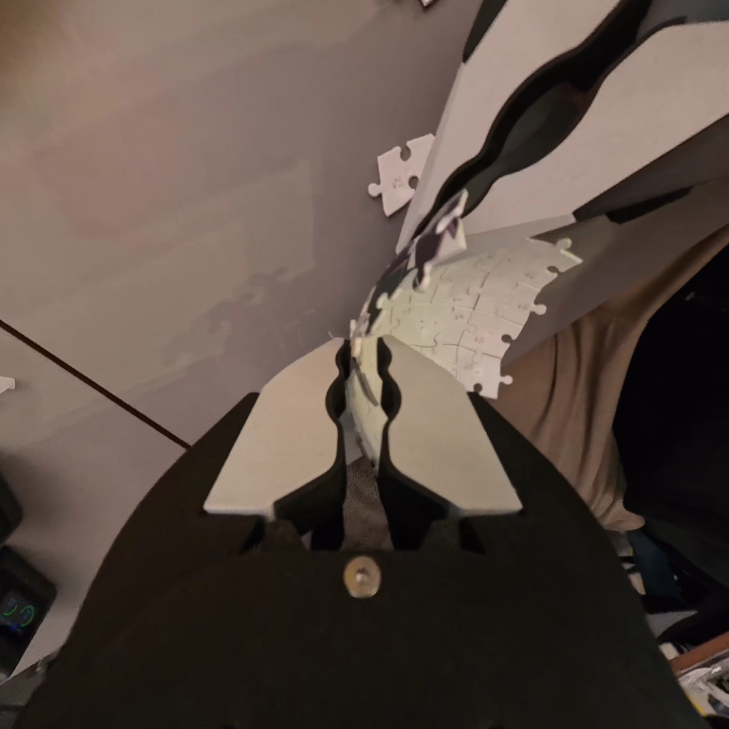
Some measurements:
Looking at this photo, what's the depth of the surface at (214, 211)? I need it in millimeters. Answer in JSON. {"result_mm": 144}
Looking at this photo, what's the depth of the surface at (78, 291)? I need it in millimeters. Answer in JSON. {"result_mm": 149}
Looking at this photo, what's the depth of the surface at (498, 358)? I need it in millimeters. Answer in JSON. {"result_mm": 182}
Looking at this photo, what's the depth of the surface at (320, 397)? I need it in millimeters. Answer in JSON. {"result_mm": 92}
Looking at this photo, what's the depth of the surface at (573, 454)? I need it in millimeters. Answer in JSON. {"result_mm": 293}
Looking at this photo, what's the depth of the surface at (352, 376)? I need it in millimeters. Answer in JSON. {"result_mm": 121}
